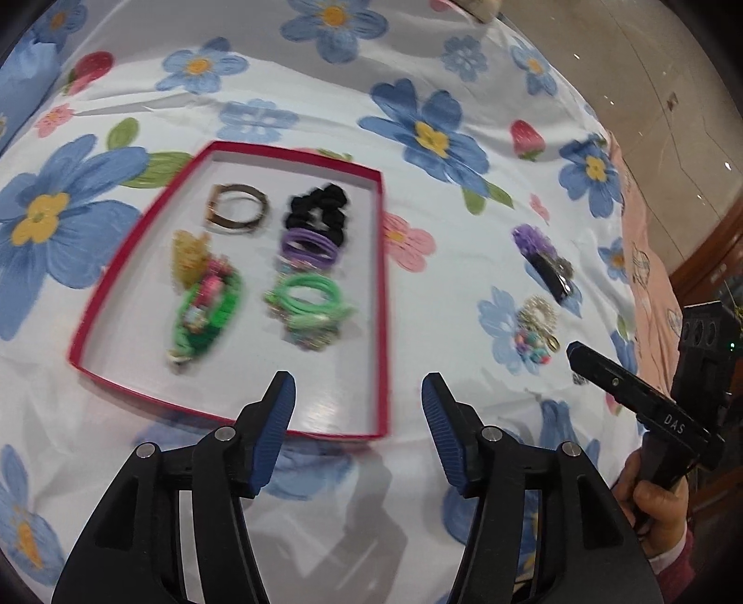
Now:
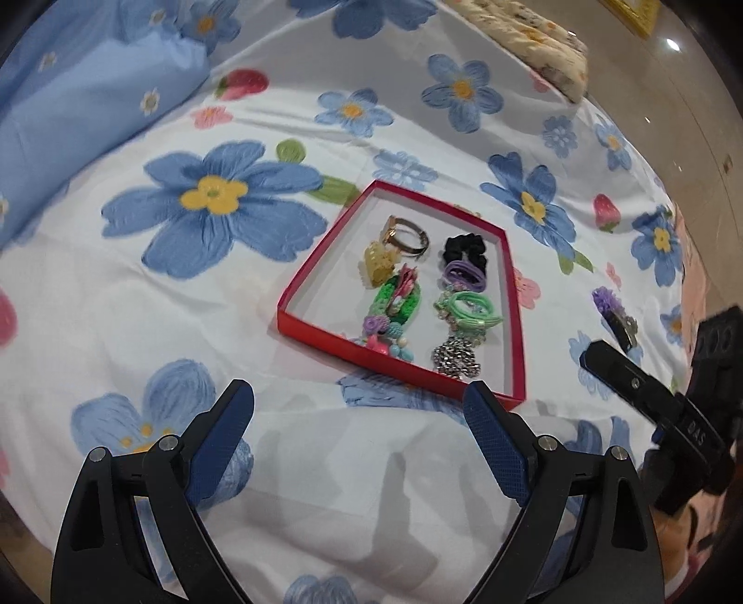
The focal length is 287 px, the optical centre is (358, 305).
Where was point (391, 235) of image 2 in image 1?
[212, 211]
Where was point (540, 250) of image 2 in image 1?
[438, 189]
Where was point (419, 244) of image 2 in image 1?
[254, 214]
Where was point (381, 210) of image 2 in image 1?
[218, 177]
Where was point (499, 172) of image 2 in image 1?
[386, 103]
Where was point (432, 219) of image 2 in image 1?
[283, 174]
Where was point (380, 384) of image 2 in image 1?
[189, 427]
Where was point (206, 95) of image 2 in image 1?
[56, 94]
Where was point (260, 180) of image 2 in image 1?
[83, 183]
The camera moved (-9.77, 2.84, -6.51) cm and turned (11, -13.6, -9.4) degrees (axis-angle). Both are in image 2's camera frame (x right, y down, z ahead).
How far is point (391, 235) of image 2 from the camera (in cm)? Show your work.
Match in image 1: (212, 211)
Lens distortion: too large to triangulate
Estimated depth ≈ 32.0 cm
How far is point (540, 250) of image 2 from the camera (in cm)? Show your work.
Match in image 1: (438, 189)
Lens distortion: too large to triangulate
Estimated depth ≈ 41.8 cm
